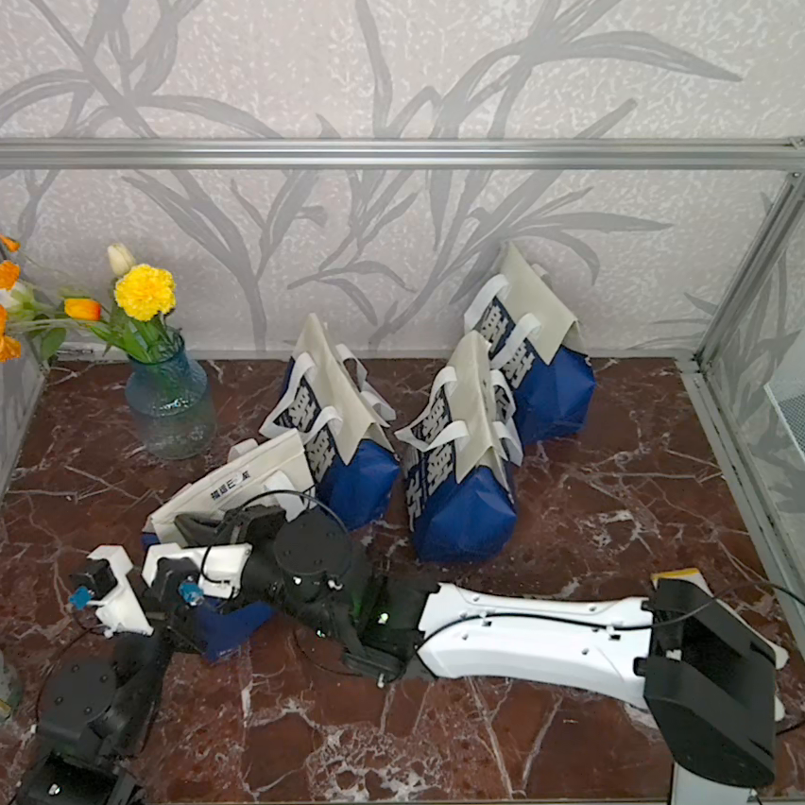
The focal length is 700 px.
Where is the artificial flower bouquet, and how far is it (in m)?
(8, 309), 0.932 m
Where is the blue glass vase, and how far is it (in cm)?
(170, 408), 101.0 cm
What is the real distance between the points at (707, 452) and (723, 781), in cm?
72.4
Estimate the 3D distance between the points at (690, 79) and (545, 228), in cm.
26.7
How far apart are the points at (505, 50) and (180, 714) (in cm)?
92.2
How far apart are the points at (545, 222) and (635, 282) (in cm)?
21.5
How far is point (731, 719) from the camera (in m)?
0.45
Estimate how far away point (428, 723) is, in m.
0.84
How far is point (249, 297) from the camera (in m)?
1.19
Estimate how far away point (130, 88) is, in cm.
91.3
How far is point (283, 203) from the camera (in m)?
1.05
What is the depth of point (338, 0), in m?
0.84
